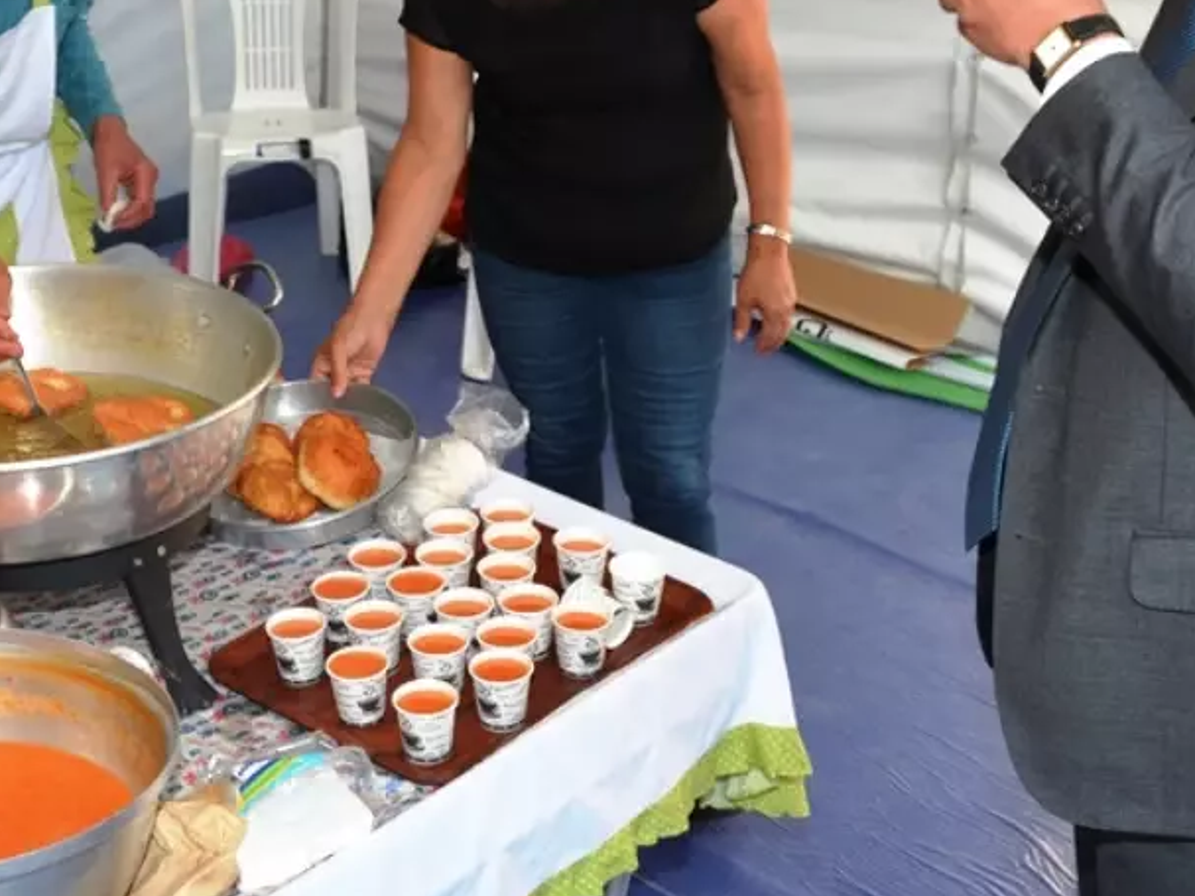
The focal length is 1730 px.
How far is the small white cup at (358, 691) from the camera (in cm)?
174.1
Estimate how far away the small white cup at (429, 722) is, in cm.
169.1
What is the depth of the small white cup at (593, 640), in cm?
185.5
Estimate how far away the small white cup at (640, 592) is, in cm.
195.9
